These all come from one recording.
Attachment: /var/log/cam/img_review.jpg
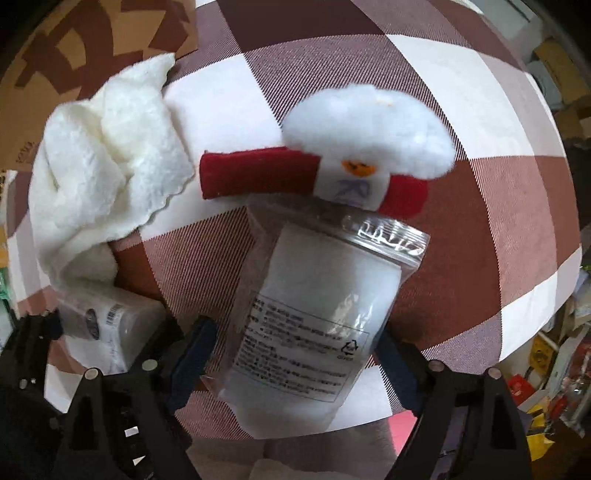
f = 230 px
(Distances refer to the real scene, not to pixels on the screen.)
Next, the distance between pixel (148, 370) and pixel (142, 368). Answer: 0.004 meters
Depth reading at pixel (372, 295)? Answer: 0.085 meters
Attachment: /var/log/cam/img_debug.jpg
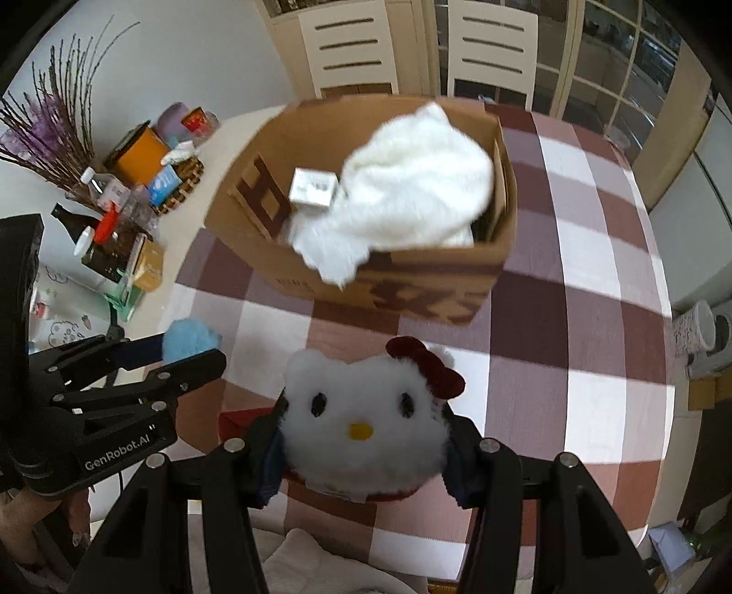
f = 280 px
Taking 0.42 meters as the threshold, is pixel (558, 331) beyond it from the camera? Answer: No
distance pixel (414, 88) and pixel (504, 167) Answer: 1.190 meters
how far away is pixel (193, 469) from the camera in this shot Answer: 0.064 meters
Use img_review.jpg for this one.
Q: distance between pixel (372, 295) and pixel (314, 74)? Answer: 0.114 meters
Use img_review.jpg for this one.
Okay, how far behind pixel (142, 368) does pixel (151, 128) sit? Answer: 0.021 meters
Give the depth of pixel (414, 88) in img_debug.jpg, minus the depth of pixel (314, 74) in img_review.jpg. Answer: 0.855 meters
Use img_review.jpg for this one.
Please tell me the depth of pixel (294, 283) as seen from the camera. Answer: 0.087 meters
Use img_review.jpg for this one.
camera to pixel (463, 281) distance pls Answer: 0.097 meters
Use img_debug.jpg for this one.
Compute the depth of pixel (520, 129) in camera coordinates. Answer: 0.375 meters
